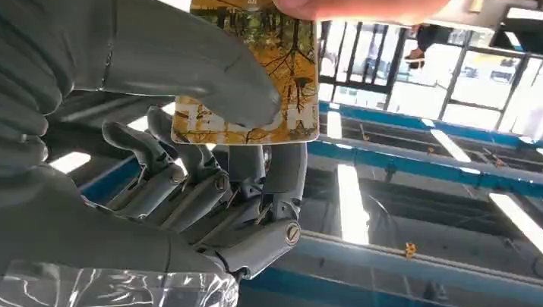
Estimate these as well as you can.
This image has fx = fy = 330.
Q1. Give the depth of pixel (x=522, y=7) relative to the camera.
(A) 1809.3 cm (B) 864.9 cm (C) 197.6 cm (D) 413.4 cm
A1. (C)

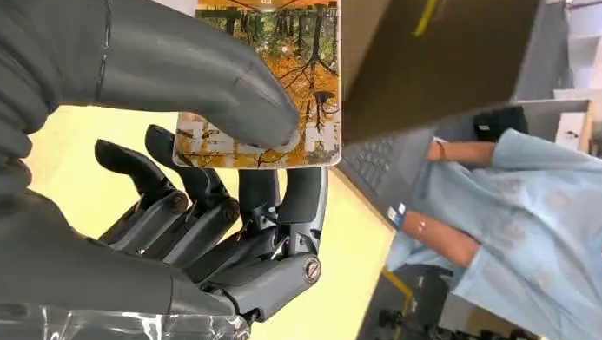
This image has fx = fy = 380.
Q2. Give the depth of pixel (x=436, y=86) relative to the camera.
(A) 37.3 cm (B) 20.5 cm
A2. (A)

